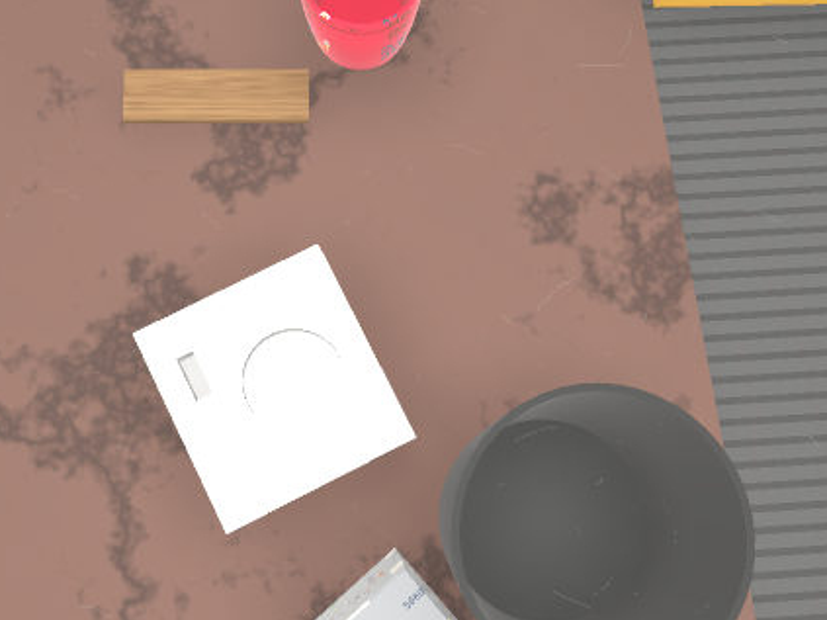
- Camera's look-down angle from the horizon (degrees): 79
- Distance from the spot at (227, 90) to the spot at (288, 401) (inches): 6
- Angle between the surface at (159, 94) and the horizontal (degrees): 0
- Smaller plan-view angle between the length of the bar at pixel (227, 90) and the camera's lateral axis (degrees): 1
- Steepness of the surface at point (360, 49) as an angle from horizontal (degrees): 84
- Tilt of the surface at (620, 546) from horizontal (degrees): 0
